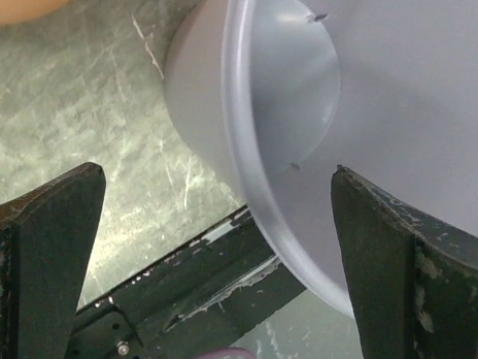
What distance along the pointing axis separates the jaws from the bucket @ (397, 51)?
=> The approach-axis offset between the TCP and the bucket @ (397, 51) is 198 millimetres.
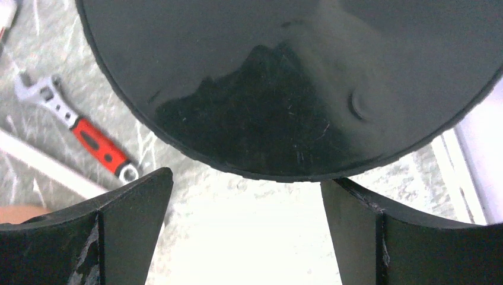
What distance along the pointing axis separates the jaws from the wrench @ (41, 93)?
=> The approach-axis offset between the TCP and the wrench @ (41, 93) is 233 millimetres.
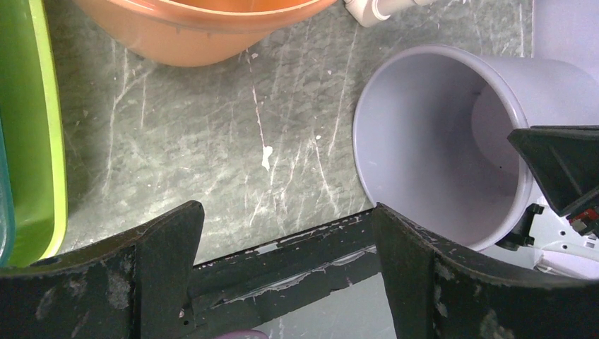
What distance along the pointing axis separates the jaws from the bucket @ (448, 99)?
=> The approach-axis offset between the TCP and the bucket @ (448, 99) is 294 millimetres.
